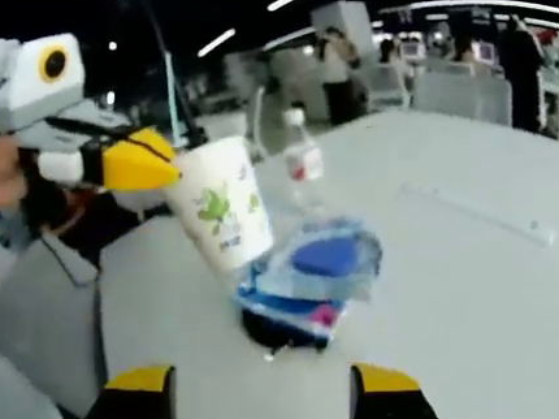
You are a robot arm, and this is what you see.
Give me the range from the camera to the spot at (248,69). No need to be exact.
4.30 m
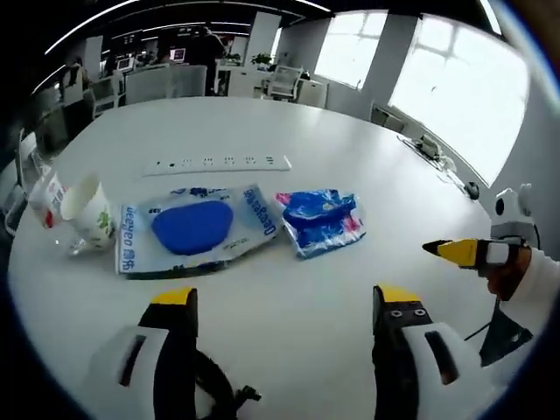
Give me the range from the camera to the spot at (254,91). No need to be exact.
2.61 m
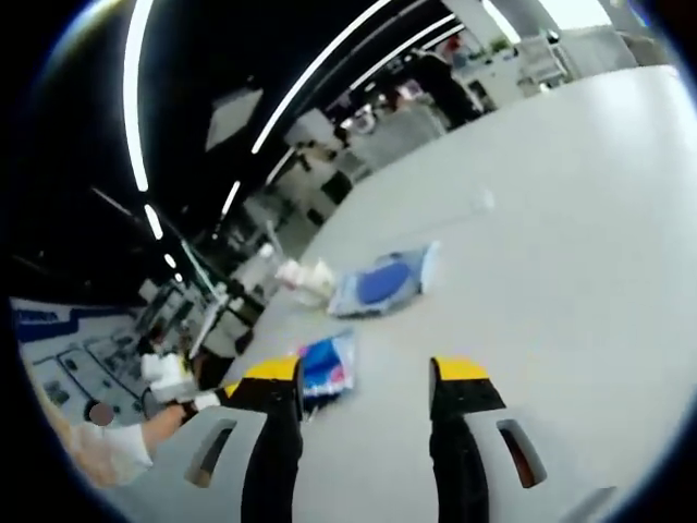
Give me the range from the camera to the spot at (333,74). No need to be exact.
3.37 m
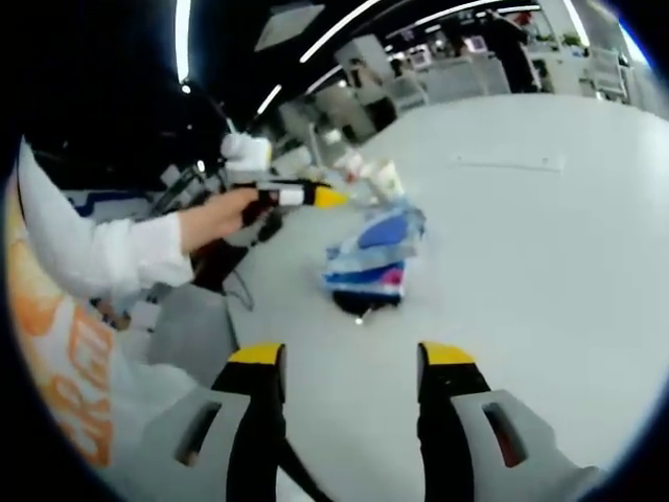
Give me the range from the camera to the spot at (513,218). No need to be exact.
0.24 m
